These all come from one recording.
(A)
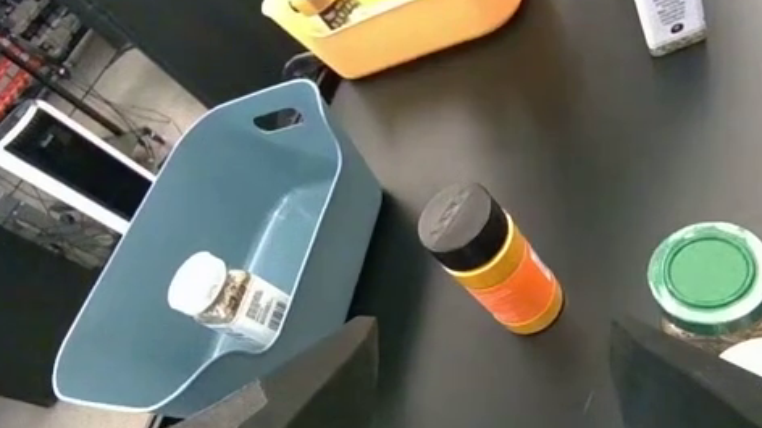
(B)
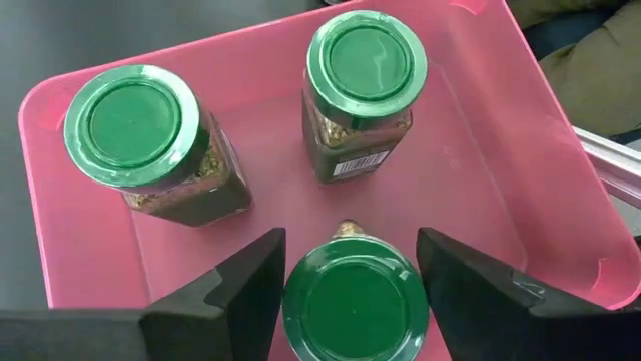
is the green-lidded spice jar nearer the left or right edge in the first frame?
Right.

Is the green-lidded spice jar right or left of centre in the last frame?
Left.

